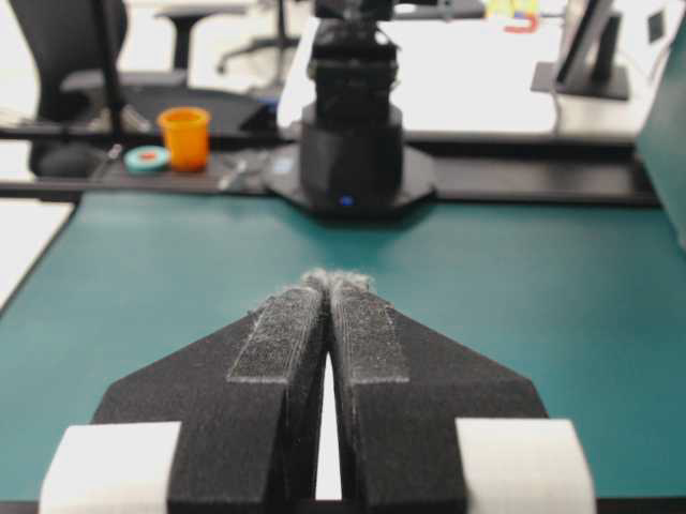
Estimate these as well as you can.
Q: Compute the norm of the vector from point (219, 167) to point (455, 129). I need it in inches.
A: roughly 13 inches
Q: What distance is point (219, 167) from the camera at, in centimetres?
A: It's roughly 86 centimetres from the lens.
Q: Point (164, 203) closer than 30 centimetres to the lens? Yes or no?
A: no
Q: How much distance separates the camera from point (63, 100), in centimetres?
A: About 133 centimetres from the camera.
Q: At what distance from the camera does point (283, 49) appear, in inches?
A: Close to 122 inches.
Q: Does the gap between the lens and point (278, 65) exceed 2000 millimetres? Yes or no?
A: yes
